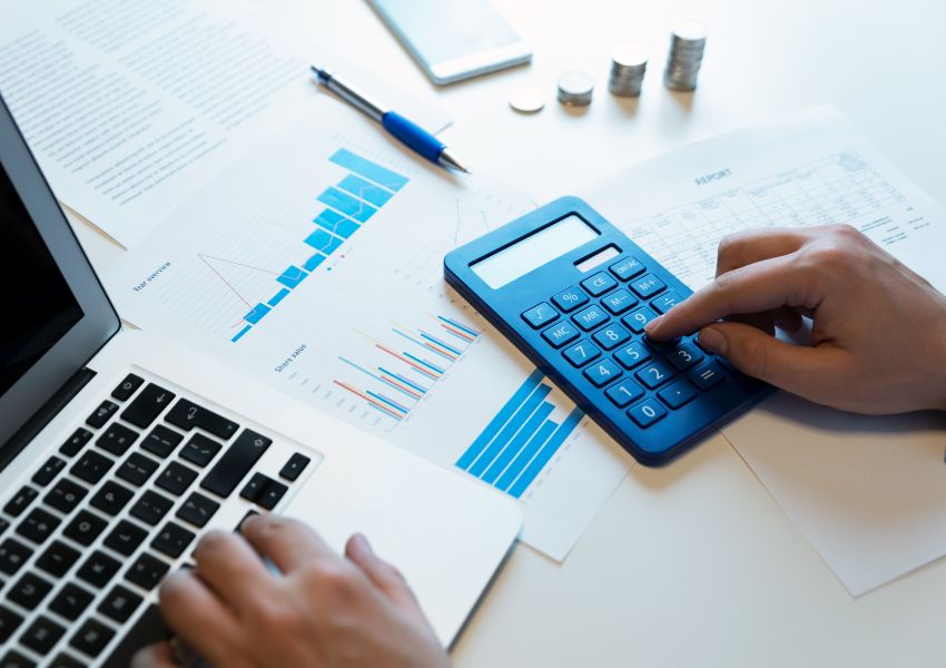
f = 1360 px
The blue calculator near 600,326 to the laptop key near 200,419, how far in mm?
194
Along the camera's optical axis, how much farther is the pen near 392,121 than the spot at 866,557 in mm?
164
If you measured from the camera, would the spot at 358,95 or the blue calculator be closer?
blue calculator
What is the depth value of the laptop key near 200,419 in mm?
592
